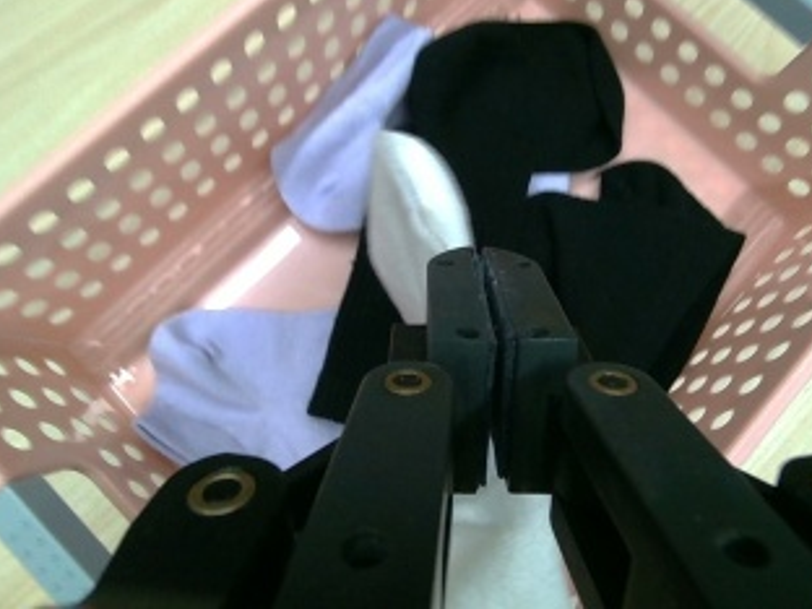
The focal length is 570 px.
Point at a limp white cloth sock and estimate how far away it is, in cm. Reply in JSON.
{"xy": [324, 157], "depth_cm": 23.7}
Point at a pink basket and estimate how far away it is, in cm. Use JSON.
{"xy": [147, 230], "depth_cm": 22.3}
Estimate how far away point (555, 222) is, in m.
0.234
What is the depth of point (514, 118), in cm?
25.1
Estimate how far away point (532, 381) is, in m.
0.085
